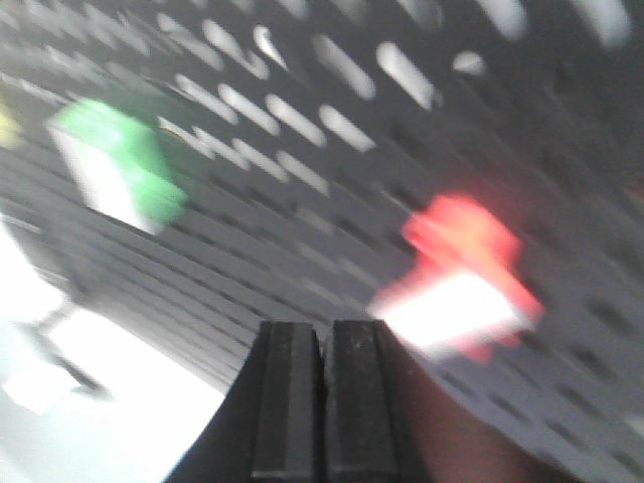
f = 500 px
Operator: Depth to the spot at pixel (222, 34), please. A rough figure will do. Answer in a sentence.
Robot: The image puts the spot at pixel (222, 34) at a depth of 15 centimetres.
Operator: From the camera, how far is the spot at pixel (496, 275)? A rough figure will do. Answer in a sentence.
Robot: The camera is separated from the spot at pixel (496, 275) by 13 centimetres.
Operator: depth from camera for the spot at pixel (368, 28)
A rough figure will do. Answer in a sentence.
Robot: The camera's distance to the spot at pixel (368, 28) comes out to 12 centimetres.
